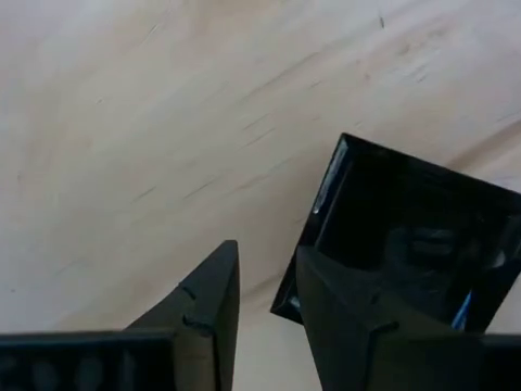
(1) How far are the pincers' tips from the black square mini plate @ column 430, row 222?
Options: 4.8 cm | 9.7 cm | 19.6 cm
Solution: 4.8 cm
